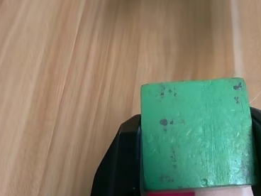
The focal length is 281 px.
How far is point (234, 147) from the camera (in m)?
0.099
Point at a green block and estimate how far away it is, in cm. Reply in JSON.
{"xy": [198, 132], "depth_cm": 10.1}
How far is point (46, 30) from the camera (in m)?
0.250
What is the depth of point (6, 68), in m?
0.233
